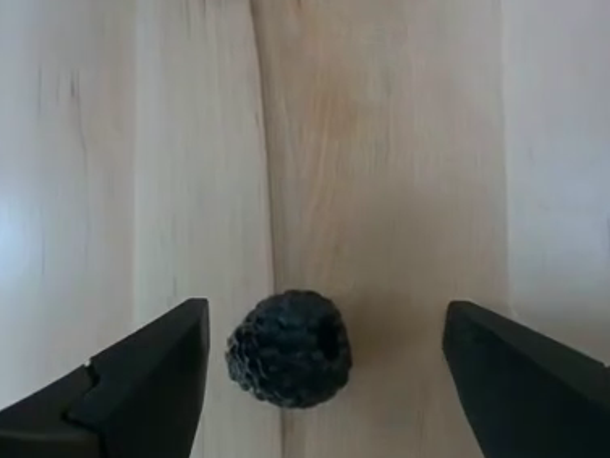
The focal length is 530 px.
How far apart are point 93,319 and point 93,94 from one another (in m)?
0.060

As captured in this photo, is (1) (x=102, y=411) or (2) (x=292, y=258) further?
(2) (x=292, y=258)

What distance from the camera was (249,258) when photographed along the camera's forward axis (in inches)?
4.97

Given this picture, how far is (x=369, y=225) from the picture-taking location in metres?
0.120

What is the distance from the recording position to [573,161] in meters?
0.113

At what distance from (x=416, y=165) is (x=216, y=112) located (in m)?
0.051

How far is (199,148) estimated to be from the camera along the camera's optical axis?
0.131 metres

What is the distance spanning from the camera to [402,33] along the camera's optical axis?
0.401 ft

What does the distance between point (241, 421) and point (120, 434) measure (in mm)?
65

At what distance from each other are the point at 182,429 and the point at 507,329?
0.188 ft

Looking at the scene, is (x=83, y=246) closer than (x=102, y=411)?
No

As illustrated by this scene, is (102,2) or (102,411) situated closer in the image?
(102,411)

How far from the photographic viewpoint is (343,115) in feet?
0.406

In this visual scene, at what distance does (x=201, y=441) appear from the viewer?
12.5 cm

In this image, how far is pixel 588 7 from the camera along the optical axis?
0.379ft

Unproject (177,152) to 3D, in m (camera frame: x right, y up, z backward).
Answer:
(-0.033, 0.019, -0.132)

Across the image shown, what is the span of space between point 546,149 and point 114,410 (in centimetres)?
9.9

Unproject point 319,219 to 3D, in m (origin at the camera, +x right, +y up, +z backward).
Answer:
(0.003, 0.002, -0.123)

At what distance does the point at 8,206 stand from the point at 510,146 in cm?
12.9

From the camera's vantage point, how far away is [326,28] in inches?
4.97

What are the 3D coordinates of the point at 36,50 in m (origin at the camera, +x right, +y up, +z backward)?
(-0.075, 0.050, -0.143)
